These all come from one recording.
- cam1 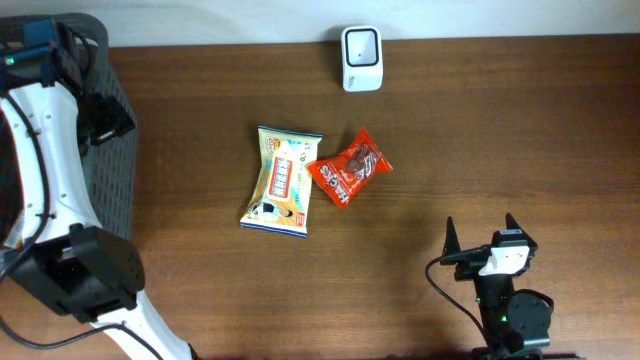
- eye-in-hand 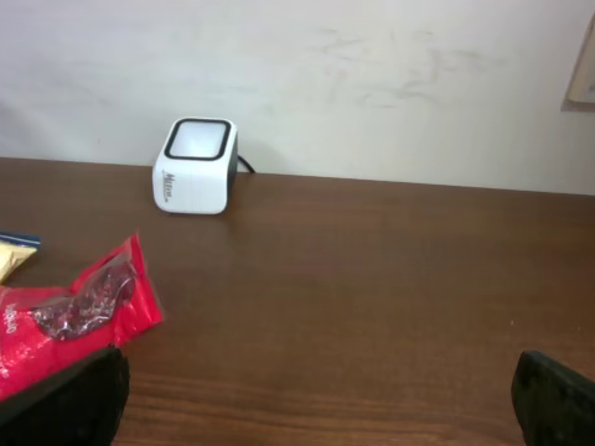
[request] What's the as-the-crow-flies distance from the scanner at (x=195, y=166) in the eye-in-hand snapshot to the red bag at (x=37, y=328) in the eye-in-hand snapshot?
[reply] Straight line: 0.251 m.
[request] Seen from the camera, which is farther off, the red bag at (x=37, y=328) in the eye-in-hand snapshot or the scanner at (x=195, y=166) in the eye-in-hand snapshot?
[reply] The scanner is the more distant one.
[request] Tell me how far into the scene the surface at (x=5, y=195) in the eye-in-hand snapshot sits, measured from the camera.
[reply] Roughly 0.542 m.
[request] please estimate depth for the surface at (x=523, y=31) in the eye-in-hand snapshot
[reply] The camera is 0.495 m from the surface at (x=523, y=31) in the eye-in-hand snapshot.
